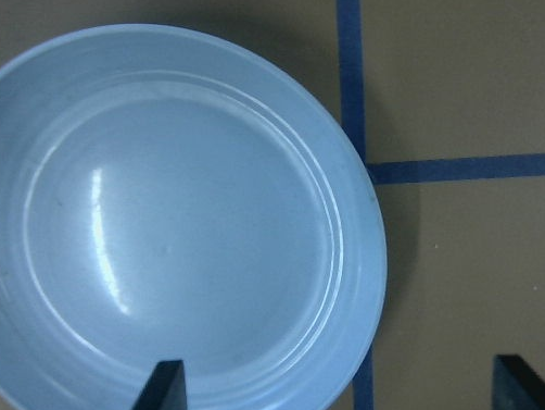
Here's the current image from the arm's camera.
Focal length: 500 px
(1) Give the depth of point column 127, row 185 relative to the camera. I need it in centimetres. Reply in plain English.
Solution: Point column 127, row 185 sits about 23.3 cm away.
(2) What's the straight distance from point column 283, row 328 over to point column 257, row 349 (centimetres)? Reply in plain English.
Solution: My estimate is 1.7 cm.
(3) Find the real distance, not the image one, between point column 30, row 92 and point column 51, row 265. I need it in centimetres. Reply in plain English.
Solution: Just about 8.2 cm.
(4) How far is point column 271, row 74 from me, looking through this camera (centimetres)? Reply in plain English.
Solution: It's about 19.3 cm away.
(5) the depth at point column 526, row 185 (centimetres)? Reply in plain English.
Solution: 21.7 cm, roughly.
